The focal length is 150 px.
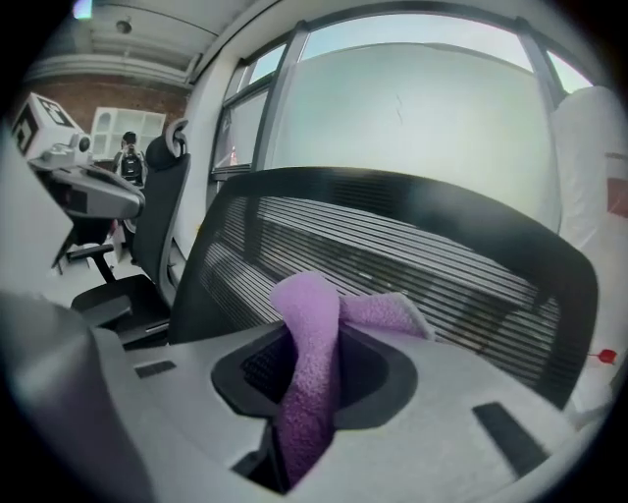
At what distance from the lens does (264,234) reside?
0.612ft

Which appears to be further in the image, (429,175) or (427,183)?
(429,175)

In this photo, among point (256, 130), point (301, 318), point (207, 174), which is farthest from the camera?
point (207, 174)

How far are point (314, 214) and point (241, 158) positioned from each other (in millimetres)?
1554

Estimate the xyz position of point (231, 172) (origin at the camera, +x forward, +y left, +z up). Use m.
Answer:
(1.126, 0.754, 0.660)

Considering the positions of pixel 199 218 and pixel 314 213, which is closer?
pixel 314 213

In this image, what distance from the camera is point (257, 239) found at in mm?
190

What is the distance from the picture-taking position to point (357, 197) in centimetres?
13.2

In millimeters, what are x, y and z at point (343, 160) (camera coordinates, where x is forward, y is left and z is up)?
(685, -142, 439)

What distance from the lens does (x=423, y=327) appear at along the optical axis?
7.4 cm

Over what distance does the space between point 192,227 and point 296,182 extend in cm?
185.9

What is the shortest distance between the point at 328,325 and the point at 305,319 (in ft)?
0.047

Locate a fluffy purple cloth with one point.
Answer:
(309, 363)

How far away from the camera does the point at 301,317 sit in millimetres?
85

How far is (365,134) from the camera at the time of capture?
1.963ft

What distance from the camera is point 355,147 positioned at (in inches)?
25.16

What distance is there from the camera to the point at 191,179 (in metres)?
1.206

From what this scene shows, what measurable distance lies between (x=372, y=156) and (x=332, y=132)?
0.279 meters
